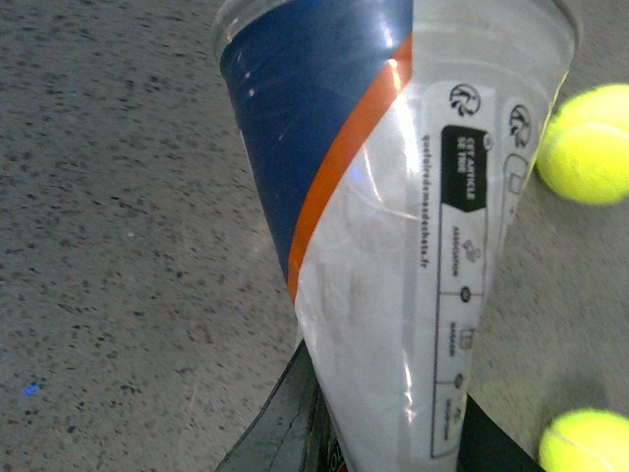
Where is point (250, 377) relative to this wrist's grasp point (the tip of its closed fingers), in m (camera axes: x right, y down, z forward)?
(-0.036, 0.037, 0.071)

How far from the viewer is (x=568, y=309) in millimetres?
264

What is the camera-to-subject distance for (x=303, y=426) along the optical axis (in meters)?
0.063

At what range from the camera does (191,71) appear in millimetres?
167

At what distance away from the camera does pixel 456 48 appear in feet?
0.218

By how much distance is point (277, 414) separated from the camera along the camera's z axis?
6.6cm

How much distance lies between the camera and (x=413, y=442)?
0.066 meters

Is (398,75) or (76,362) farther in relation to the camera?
(76,362)

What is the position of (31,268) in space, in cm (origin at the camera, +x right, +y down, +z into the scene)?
(-10.3, 1.0, 14.1)

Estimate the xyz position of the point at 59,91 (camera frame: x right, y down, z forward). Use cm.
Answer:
(-9.7, -5.6, 14.7)

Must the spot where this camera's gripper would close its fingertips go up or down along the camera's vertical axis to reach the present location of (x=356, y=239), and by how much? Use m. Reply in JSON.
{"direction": "up", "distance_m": 0.023}

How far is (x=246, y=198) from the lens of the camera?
0.174 meters

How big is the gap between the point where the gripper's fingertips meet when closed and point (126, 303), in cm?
9.7

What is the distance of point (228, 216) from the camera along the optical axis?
17.0cm

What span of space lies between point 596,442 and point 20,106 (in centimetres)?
31.2

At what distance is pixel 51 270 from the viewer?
143 millimetres

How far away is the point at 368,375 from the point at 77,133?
14.3 centimetres

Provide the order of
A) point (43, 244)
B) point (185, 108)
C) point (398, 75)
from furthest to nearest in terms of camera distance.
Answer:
point (185, 108) → point (43, 244) → point (398, 75)

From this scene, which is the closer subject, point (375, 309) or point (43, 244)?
point (375, 309)

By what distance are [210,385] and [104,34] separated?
5.84 inches

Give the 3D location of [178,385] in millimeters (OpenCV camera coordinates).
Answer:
(-56, 59, 159)

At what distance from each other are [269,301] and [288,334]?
18mm

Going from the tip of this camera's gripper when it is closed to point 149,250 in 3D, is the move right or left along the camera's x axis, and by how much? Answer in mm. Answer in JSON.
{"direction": "left", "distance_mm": 74}

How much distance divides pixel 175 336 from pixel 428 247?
0.126 metres

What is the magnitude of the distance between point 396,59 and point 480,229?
32 millimetres

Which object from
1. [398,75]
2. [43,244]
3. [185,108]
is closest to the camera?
[398,75]

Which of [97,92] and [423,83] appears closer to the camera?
[423,83]
